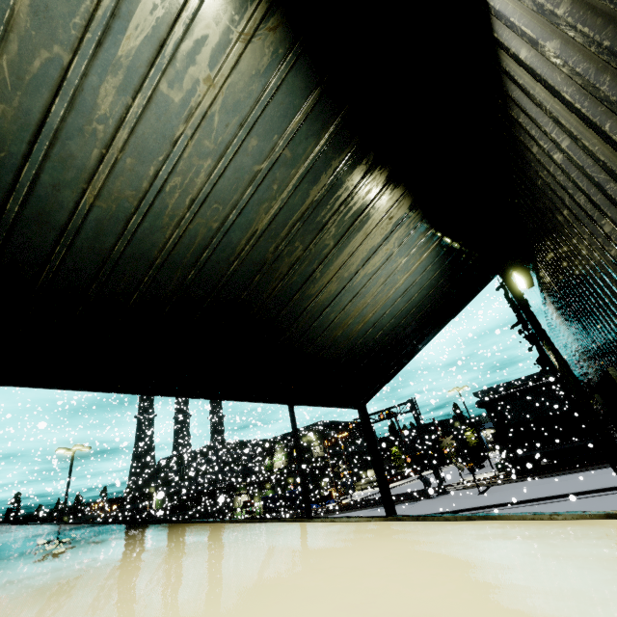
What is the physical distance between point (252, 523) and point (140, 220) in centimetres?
334

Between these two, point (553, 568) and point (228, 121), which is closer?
point (553, 568)

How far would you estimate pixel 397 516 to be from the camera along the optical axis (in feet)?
6.16

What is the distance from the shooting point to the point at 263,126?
3615mm

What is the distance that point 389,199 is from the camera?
531 cm

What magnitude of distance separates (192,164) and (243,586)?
372 centimetres

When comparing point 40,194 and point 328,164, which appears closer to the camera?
point 40,194

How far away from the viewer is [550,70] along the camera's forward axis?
125cm

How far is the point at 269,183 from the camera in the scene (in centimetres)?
409

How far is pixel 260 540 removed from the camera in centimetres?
187

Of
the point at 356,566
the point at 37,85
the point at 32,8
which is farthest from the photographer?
the point at 37,85

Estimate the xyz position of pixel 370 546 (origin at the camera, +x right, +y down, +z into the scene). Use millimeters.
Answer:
(292, 1114, 1446)

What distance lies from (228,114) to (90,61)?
48.3 inches

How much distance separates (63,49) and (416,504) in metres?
32.5

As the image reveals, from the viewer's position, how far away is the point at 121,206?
11.2 feet

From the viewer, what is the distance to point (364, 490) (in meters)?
65.9

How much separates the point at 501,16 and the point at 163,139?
305 cm

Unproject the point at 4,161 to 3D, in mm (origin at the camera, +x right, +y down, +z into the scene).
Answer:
(-2719, -1314, 2758)

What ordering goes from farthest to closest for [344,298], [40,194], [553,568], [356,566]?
[344,298] > [40,194] > [356,566] > [553,568]

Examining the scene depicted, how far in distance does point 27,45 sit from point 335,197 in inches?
139

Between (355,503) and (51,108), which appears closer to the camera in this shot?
(51,108)

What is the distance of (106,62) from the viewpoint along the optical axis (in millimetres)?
2680

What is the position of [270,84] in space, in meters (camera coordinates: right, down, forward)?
(-0.42, -2.45, 3.38)
